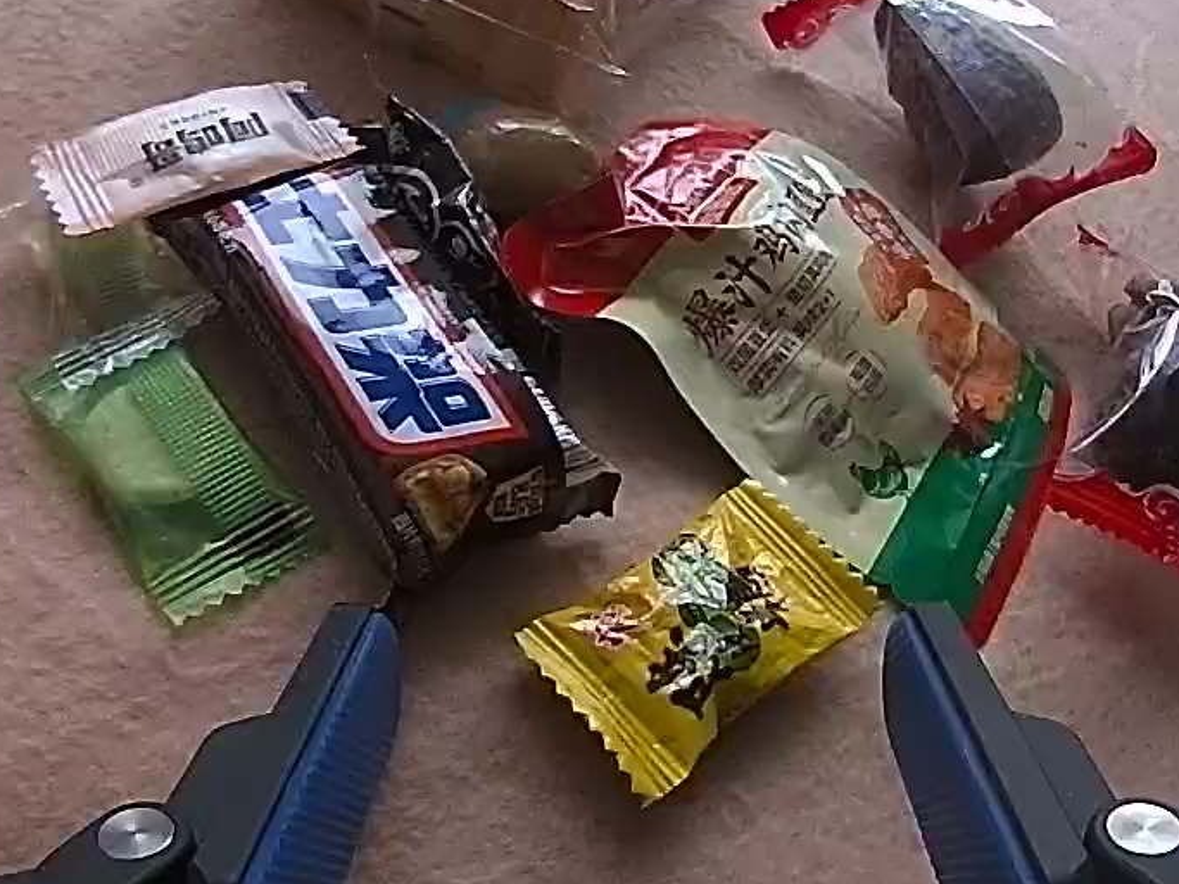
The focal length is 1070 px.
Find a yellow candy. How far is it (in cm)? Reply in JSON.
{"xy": [694, 646], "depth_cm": 13.0}
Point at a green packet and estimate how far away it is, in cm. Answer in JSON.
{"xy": [168, 465], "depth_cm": 13.0}
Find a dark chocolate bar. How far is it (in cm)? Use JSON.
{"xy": [384, 361], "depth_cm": 13.3}
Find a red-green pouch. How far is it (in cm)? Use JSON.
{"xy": [824, 344], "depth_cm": 17.0}
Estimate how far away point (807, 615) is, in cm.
14.1
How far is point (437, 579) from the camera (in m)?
0.136
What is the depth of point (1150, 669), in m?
0.164
